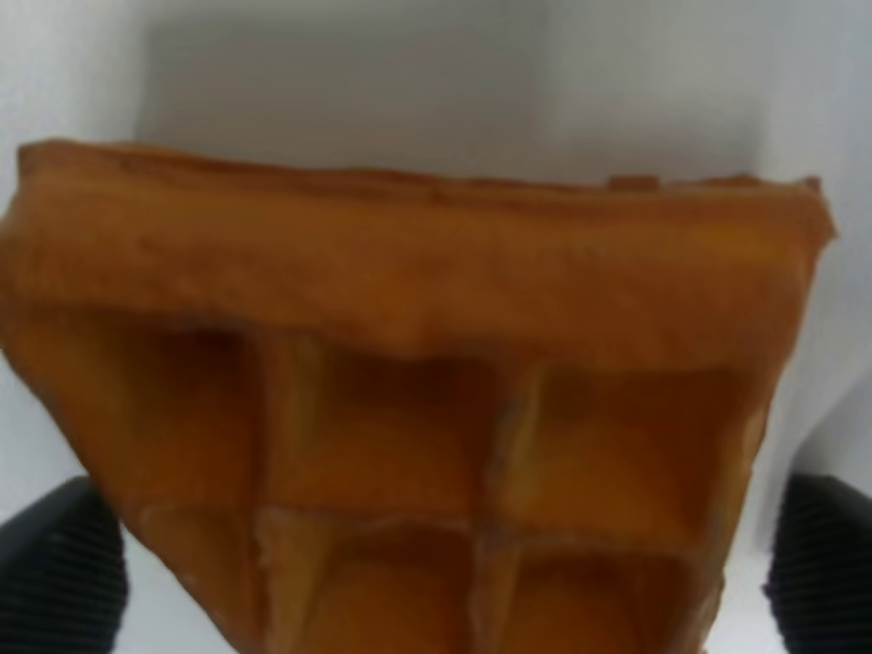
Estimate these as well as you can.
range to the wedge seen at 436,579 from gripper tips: 2.3 centimetres
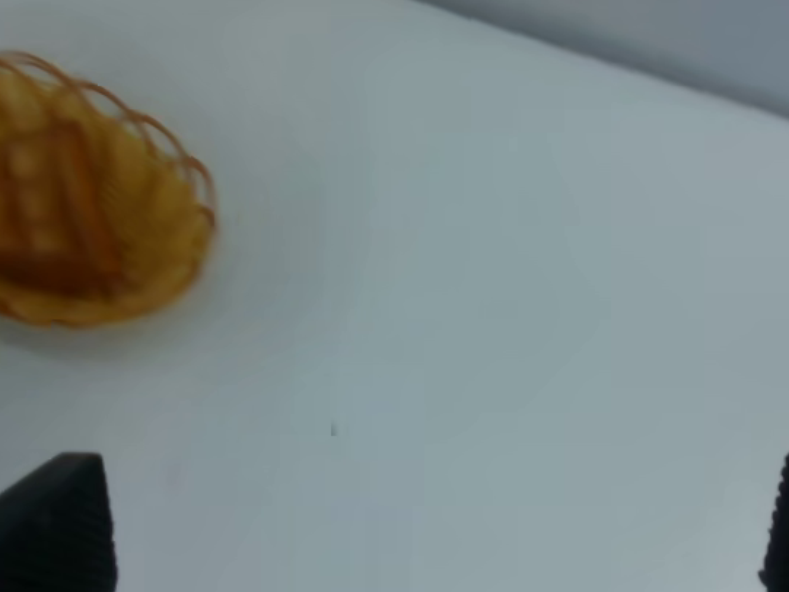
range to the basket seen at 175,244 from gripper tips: 34.1 centimetres
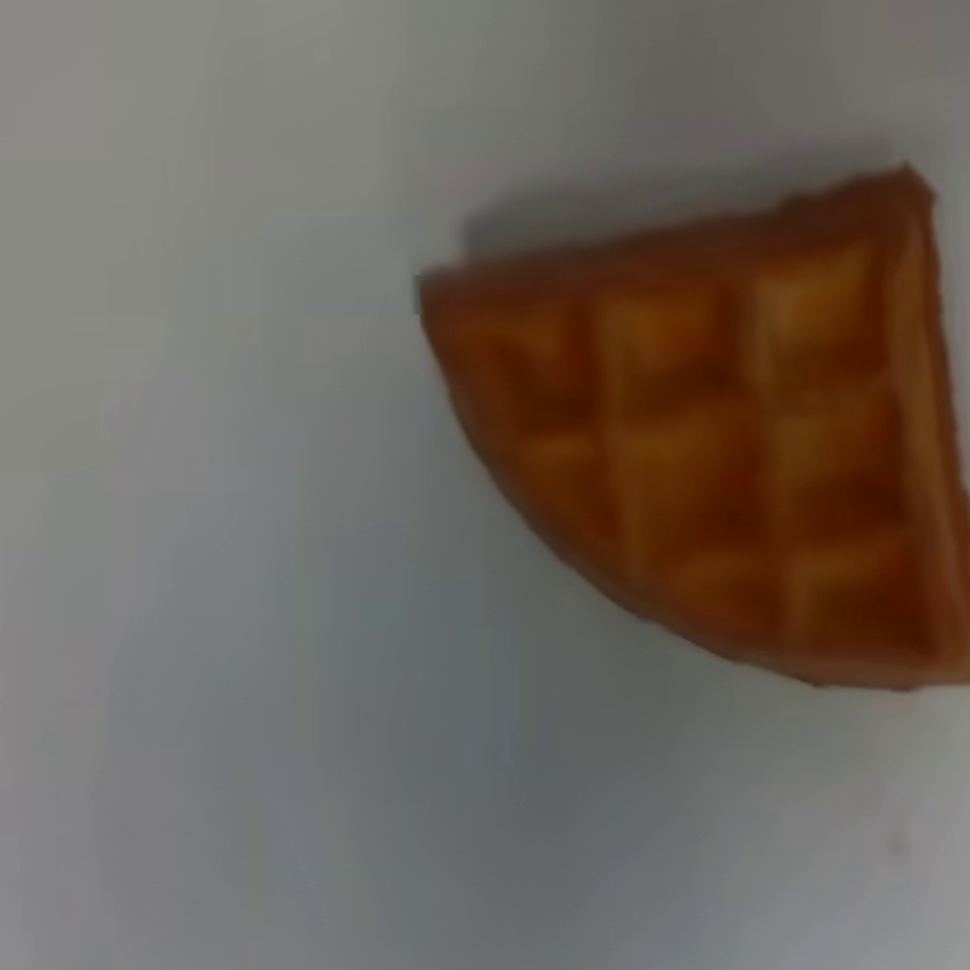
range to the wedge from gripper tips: 12.5 centimetres
